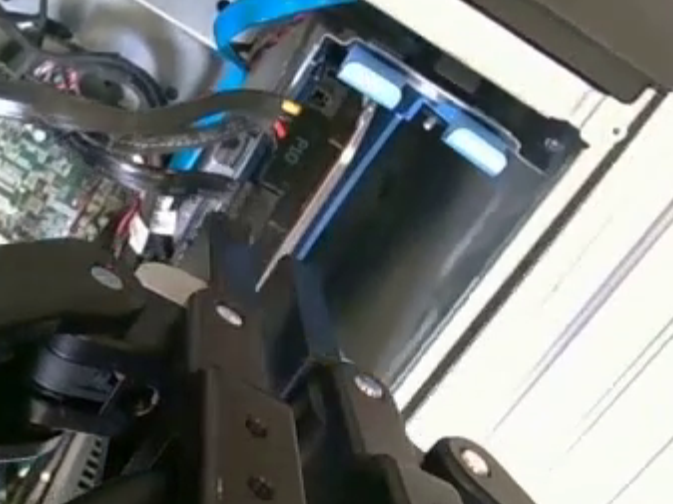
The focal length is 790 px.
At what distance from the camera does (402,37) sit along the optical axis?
20.4cm

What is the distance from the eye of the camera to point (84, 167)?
13.47 inches

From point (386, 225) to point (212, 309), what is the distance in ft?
0.685

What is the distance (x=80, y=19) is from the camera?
1.089 feet

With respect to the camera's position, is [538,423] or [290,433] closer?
[290,433]

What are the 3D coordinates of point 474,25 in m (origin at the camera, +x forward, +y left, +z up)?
(0.186, -0.030, 0.050)

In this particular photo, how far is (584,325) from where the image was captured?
1.296 feet

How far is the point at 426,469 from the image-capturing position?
0.117 metres

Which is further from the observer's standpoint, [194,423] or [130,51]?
[130,51]

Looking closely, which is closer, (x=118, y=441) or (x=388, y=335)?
(x=118, y=441)

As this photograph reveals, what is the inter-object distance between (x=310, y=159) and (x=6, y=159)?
0.624 feet

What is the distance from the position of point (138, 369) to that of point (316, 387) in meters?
0.031

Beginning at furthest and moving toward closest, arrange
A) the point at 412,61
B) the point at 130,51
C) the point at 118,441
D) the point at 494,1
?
the point at 130,51 > the point at 412,61 > the point at 494,1 > the point at 118,441

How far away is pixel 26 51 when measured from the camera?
0.324 metres

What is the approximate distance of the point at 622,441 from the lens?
16.41 inches

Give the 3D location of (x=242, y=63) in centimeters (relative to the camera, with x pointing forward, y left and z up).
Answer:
(23.8, 2.8, 5.6)

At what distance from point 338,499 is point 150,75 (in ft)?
0.892

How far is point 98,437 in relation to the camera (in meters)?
0.106

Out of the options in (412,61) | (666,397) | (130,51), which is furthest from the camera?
(666,397)

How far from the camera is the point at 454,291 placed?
23.3 cm

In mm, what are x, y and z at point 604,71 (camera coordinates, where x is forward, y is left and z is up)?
(190, -59, 40)

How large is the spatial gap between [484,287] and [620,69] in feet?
0.196
